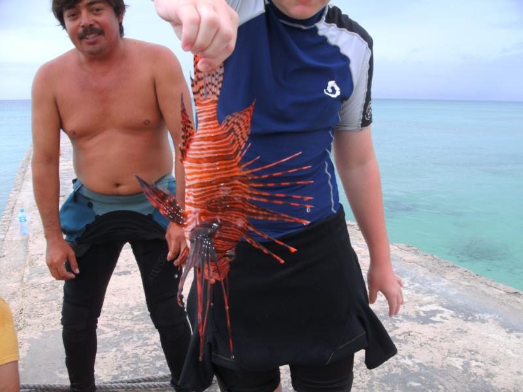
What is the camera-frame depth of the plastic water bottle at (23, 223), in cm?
591.4
